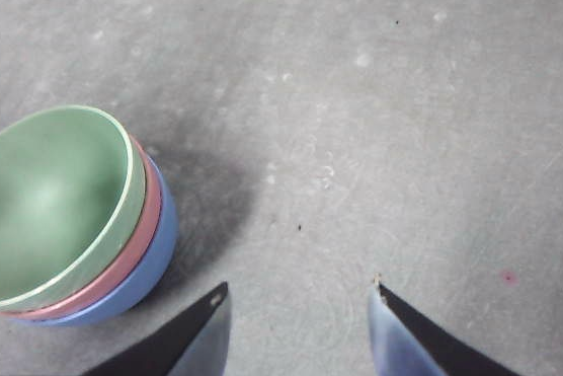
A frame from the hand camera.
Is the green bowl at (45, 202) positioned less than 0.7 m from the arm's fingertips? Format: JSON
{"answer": true}
